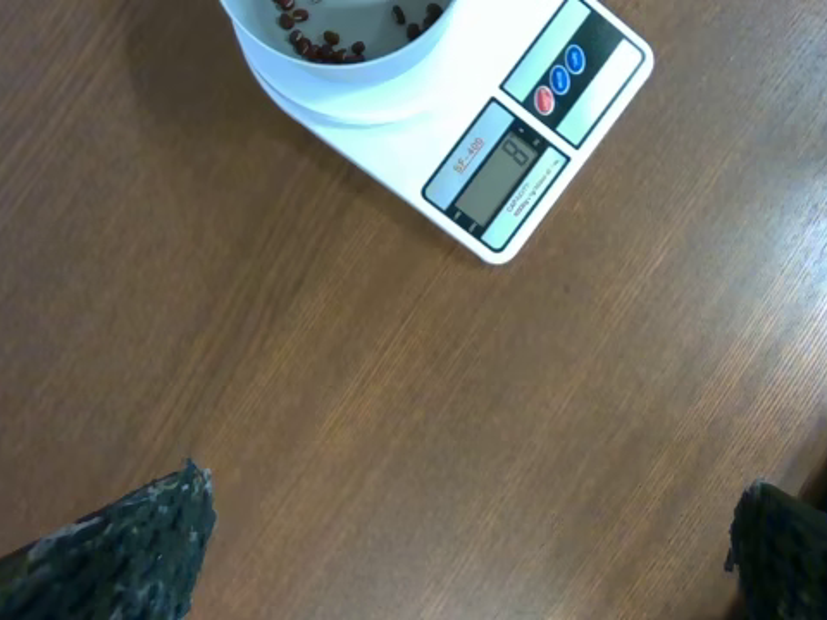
tool tip to the scale at (505, 155) along axis (m): 0.244
required lateral move for the scale at (505, 155): right
